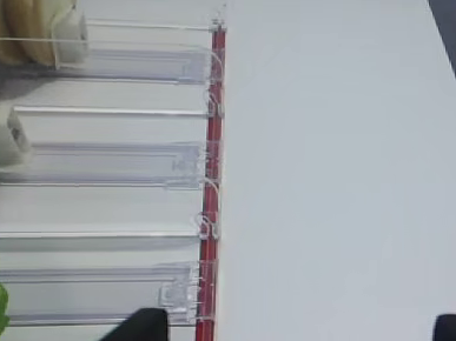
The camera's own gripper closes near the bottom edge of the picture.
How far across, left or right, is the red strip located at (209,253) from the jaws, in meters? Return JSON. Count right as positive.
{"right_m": -0.059}
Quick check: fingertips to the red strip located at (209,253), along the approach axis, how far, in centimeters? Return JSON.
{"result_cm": 21.5}
